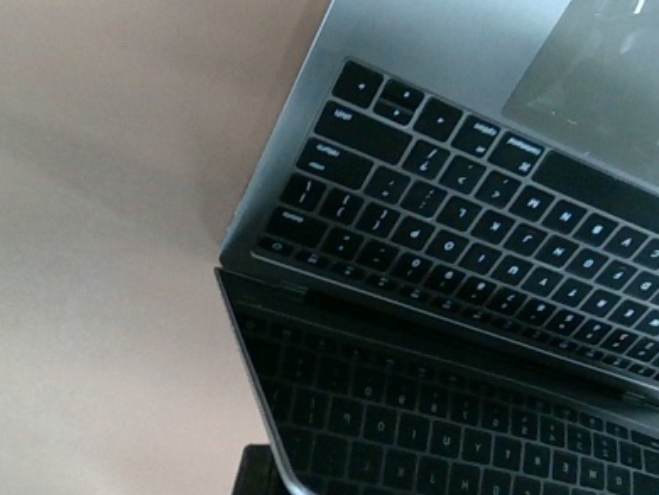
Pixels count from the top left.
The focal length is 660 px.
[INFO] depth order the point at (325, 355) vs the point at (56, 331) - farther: The point at (56, 331)
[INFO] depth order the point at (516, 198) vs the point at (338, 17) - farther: The point at (516, 198)
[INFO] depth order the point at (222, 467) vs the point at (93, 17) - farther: The point at (222, 467)
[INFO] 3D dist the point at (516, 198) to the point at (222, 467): 24.6 centimeters
